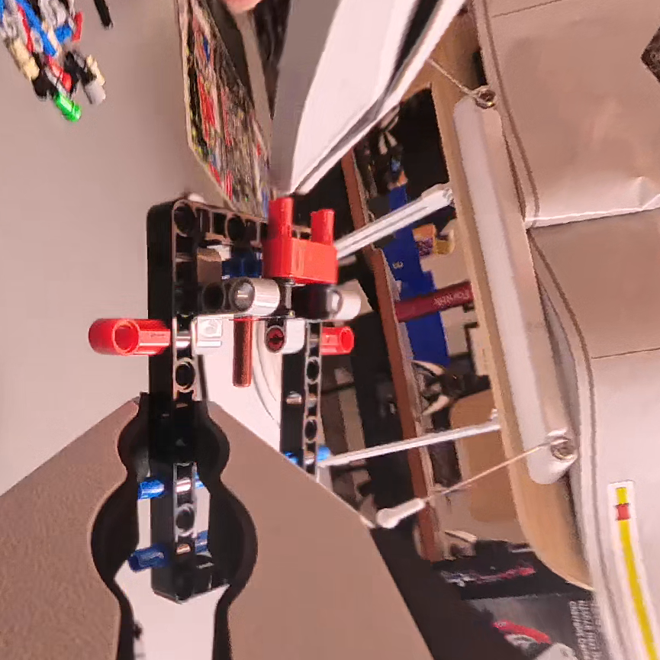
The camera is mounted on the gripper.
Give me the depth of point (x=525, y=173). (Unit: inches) 14.7 inches.
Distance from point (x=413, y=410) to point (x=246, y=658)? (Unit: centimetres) 161.5 centimetres.
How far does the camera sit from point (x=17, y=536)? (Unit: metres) 0.079 metres.
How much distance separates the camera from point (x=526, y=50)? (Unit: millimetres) 399 millimetres.
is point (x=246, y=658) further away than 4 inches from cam No.
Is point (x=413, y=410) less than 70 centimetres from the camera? No.
